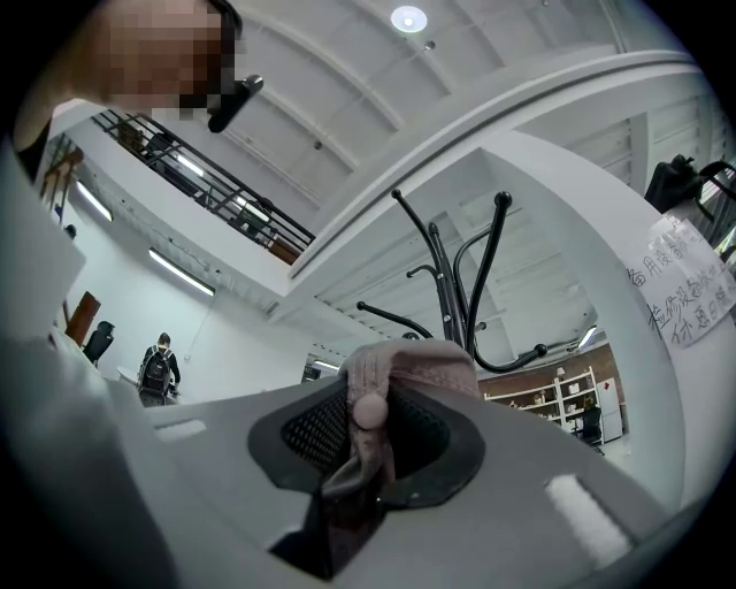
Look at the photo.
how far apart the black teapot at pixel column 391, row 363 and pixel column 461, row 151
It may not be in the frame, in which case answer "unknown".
unknown

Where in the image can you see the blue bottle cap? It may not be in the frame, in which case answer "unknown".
unknown

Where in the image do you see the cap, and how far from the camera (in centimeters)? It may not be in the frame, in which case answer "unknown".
column 404, row 366, 10 cm

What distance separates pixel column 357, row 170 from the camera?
345 cm

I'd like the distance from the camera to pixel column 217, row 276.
219 cm

